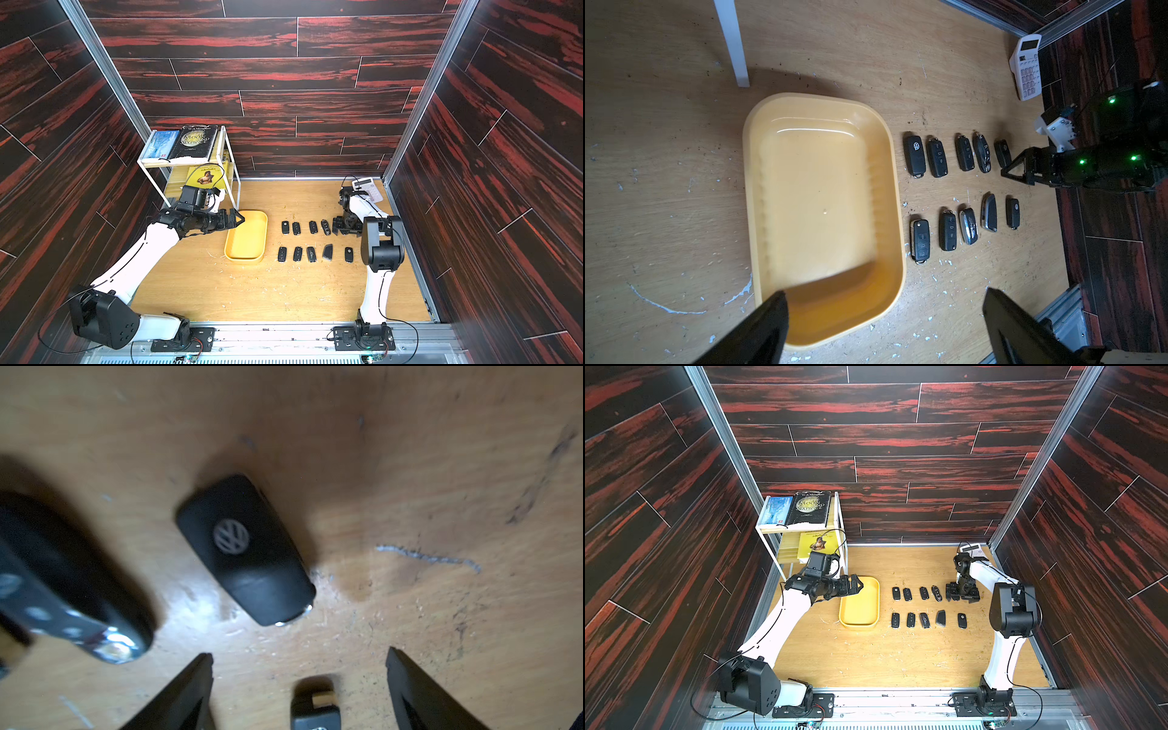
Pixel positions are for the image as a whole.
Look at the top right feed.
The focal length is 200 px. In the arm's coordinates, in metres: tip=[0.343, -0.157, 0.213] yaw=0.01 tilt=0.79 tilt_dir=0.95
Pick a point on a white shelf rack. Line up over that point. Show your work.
White shelf rack: pixel (731, 41)
Spot straight below the gripper: (804, 245)
Error right in the image ≈ -0.083 m
Error up in the image ≈ 0.178 m
Image right, in the arm's axes = (cos(yaw), sin(yaw)) = (cos(0.01), sin(0.01)) = (1.000, 0.010)
Image up, in the arm's axes = (-sin(yaw), cos(yaw)) = (-0.010, 1.000)
Move = error right × image right + error up × image up = -0.083 × (1.000, 0.010) + 0.178 × (-0.010, 1.000) = (-0.085, 0.177) m
Target = tip + move = (0.343, -0.157) + (-0.085, 0.177) = (0.258, 0.020) m
Length of the move = √((-0.085)² + 0.177²) = 0.196 m
Lined up before moving (within 0.02 m)? 0.196 ≥ 0.02, so no
